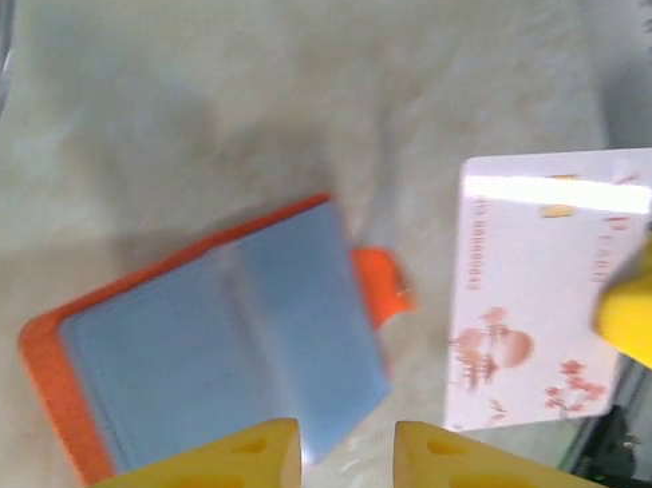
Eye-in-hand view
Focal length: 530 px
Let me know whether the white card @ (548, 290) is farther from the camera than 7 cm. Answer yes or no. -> Yes
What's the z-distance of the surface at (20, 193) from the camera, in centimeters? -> Around 15.7 cm
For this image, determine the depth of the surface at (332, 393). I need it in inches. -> Around 8.6 in
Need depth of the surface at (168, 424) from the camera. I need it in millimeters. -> Around 159 mm
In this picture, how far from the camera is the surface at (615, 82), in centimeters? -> Around 55.5 cm
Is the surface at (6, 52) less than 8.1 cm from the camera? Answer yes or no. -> No
